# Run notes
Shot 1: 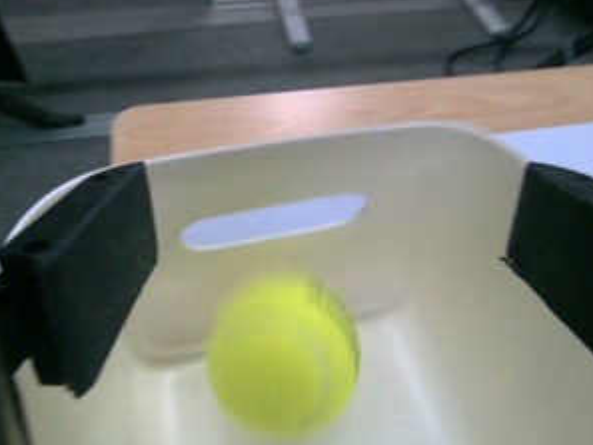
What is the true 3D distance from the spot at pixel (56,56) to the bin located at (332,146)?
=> Approx. 156.5 cm.
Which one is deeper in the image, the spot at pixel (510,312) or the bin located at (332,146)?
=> The spot at pixel (510,312).
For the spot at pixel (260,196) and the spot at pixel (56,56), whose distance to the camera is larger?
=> The spot at pixel (56,56).
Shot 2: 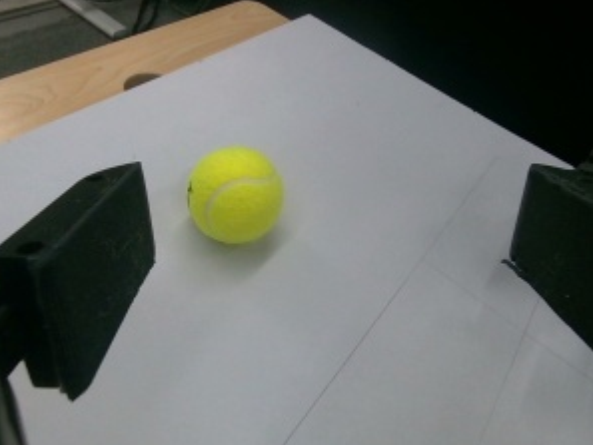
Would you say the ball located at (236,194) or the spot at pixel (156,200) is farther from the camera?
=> The spot at pixel (156,200).
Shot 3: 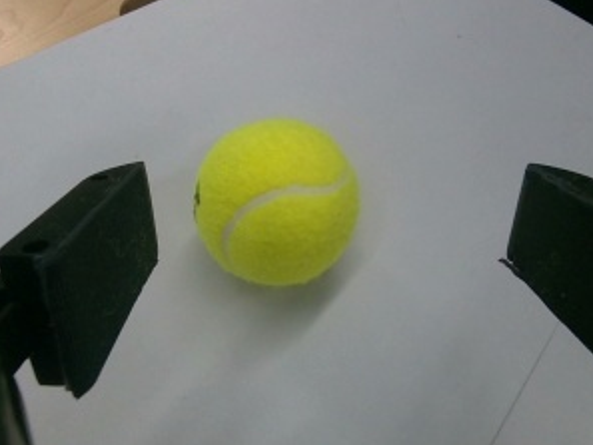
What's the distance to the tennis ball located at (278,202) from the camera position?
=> Approx. 14.6 cm.
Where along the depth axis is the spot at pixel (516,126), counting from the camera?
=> Approx. 27.4 cm.
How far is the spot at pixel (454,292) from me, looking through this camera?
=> Approx. 20.4 cm.
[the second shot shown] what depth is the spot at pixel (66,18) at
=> Approx. 169.0 cm.
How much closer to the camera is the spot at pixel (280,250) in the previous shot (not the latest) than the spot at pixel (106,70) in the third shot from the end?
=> 107.9 cm.
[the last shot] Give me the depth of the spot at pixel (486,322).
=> Approx. 19.8 cm.
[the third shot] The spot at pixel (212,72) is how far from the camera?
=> Approx. 25.7 cm.
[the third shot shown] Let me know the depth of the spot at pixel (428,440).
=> Approx. 16.8 cm.
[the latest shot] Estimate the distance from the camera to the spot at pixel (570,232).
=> Approx. 8.1 cm.
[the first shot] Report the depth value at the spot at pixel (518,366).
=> Approx. 20.3 cm.
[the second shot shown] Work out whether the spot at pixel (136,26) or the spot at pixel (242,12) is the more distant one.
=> The spot at pixel (136,26).
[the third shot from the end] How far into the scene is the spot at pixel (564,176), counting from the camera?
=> Approx. 8.8 cm.
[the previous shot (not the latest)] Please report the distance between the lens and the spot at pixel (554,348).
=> Approx. 31.7 cm.
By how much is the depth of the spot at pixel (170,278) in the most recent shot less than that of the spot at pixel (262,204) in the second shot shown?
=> 9.4 cm.
